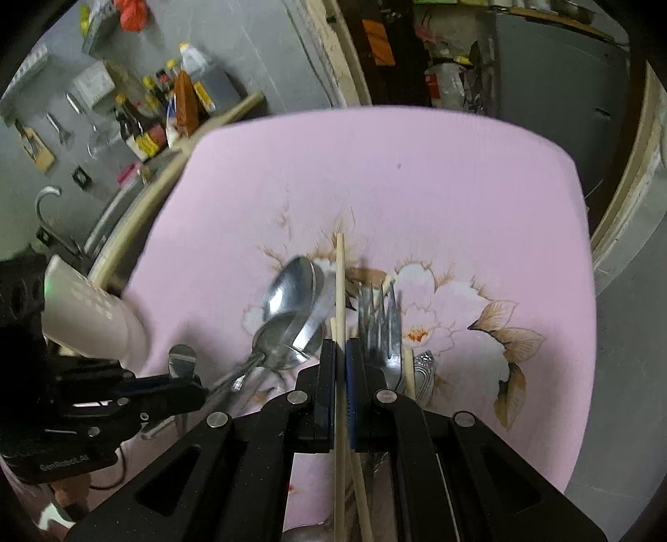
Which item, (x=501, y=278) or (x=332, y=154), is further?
(x=332, y=154)

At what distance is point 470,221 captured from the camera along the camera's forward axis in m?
0.154

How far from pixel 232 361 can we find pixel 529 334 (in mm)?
189

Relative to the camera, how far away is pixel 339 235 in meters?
0.186

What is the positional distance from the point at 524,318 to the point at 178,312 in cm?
27.0

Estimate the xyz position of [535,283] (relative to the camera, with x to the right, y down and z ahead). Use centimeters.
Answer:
(11.9, 0.1, 11.8)

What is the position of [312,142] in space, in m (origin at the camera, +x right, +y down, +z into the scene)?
(-0.023, -0.144, 0.238)

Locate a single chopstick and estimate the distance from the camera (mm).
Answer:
[341, 284], 156 mm

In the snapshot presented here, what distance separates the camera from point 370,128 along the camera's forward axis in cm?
21.8

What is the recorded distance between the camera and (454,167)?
0.175 meters

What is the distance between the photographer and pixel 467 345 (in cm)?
12.2

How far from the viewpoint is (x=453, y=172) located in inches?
6.84

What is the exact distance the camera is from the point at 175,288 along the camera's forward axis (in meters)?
0.225

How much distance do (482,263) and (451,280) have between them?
0.078ft

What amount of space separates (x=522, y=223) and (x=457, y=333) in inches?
3.60

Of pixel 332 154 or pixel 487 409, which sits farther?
pixel 332 154

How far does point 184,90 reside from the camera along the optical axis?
416 mm

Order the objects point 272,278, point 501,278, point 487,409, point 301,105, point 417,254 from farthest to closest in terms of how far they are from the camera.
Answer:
1. point 301,105
2. point 272,278
3. point 417,254
4. point 501,278
5. point 487,409
